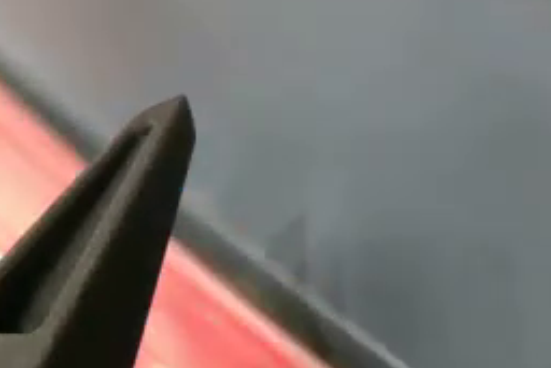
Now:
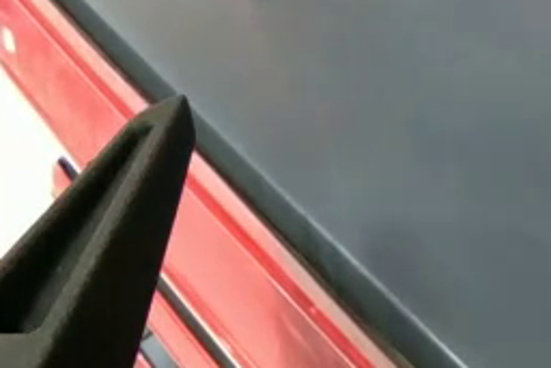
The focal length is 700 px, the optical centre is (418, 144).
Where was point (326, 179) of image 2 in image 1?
[72, 71]
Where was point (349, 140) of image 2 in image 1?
[98, 40]
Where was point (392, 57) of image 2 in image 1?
out of view
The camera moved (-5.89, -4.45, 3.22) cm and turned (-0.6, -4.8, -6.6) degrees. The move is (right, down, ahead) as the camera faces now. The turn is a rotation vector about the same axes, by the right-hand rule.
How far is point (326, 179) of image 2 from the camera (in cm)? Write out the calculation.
Same point in image 1: (72, 71)
Lens distortion: small
With the camera's turn undone = (72, 71) rotated by (0.6, 4.8, 6.6) degrees = (152, 32)
Parallax in x = 152 - 326 = -174 px
Pixels from centre = 152 - 418 = -266 px
Depth = (focal length · move right - pixels from centre · move ahead) / parallax = (700 · (-5.89) - (-266) · 3.22) / (-174) = (-4123 - (-856.52)) / (-174) = -3266.48 / (-174) = 18.8 cm
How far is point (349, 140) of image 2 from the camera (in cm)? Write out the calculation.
Same point in image 1: (98, 40)
Lens distortion: small
With the camera's turn undone = (98, 40) rotated by (0.6, 4.8, 6.6) degrees = (180, 4)
Parallax in x = 180 - 349 = -169 px
Pixels from centre = 180 - 418 = -238 px
Depth = (focal length · move right - pixels from centre · move ahead) / parallax = (700 · (-5.89) - (-238) · 3.22) / (-169) = (-4123 - (-766.36)) / (-169) = -3356.64 / (-169) = 19.9 cm
